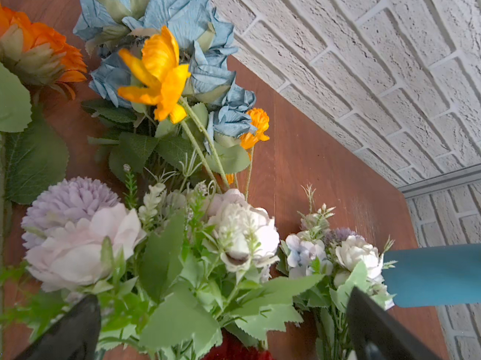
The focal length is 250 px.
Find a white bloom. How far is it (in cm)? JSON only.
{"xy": [66, 265], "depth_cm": 12.9}
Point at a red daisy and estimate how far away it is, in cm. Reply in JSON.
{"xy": [233, 358], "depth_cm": 23.9}
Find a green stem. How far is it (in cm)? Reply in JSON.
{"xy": [188, 109], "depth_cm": 22.4}
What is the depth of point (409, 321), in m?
0.521
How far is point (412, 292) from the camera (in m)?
0.458
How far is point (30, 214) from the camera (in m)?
0.171
